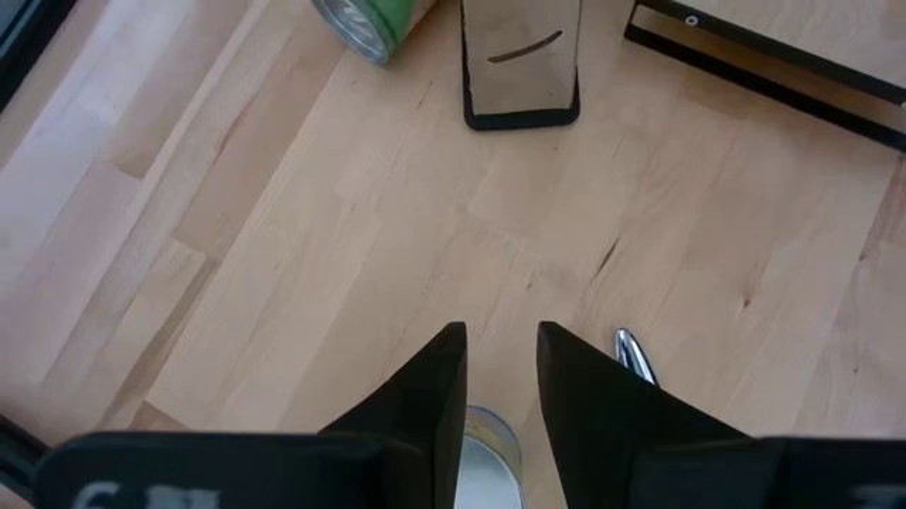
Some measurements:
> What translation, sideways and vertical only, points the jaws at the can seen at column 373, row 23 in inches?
2.5 inches left; 3.8 inches up
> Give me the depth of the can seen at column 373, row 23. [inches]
11.2 inches
